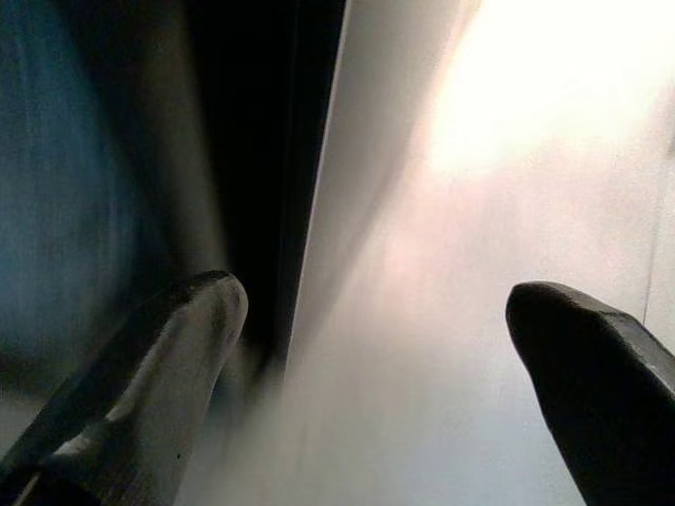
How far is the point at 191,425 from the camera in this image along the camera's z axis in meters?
0.078

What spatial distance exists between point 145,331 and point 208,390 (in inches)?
1.13

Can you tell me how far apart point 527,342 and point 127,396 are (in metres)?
0.075

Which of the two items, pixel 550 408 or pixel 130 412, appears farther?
pixel 550 408

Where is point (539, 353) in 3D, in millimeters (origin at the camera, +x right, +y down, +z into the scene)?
(40, 21, 84)

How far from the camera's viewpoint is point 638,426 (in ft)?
0.220

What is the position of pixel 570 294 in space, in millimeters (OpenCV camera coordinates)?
(47, 9, 86)

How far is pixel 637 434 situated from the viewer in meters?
0.067

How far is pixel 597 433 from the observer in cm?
7.4

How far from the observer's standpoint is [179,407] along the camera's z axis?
72 mm

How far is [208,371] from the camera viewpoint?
89 mm

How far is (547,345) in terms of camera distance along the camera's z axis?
3.24 inches

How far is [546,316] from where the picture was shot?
8.3 centimetres

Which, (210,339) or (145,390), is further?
(210,339)

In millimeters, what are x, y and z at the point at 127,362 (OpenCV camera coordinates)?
(-32, 17, 63)

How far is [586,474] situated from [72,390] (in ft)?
0.277

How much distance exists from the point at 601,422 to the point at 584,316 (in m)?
0.018

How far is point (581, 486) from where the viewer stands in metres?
0.074

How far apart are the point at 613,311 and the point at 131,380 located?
0.082m

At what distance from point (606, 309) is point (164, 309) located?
0.080m
